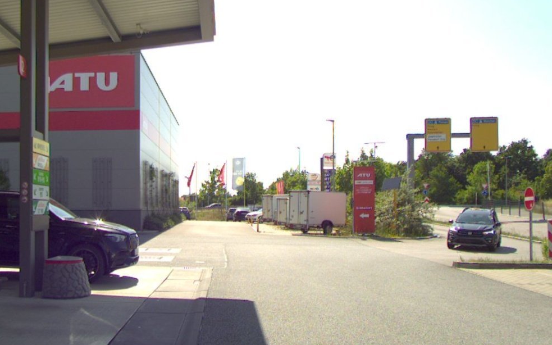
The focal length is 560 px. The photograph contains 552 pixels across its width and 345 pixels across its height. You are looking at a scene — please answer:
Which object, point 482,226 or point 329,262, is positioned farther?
point 482,226

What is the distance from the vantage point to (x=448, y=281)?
12681 mm

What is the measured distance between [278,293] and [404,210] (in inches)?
930

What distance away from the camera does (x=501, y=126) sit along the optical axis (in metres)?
57.0

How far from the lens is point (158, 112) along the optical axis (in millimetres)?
36579

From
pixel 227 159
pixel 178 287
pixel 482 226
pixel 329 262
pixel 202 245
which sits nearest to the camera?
pixel 178 287

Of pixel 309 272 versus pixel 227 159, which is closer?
pixel 309 272

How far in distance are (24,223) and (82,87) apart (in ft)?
70.0

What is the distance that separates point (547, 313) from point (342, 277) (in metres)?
4.46

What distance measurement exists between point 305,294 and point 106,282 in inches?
152

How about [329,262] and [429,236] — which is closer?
[329,262]

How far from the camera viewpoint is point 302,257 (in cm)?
1744

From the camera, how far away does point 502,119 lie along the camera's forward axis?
54464 millimetres

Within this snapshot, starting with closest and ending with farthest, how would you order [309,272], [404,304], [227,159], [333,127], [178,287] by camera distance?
[404,304], [178,287], [309,272], [333,127], [227,159]

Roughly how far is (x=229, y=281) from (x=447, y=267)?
655 cm

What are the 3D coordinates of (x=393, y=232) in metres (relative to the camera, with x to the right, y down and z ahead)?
(5.94, 3.06, 30.61)

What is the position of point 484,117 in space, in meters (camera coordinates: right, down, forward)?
(18.24, -4.68, 54.84)

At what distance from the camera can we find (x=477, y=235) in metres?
24.1

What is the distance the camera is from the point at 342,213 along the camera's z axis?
33549 millimetres

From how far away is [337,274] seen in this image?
13309 millimetres

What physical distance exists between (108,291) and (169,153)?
34.6 meters

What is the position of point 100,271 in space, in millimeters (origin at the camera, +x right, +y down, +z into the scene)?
(-3423, 1857, 10498)

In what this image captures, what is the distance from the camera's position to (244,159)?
7198 centimetres
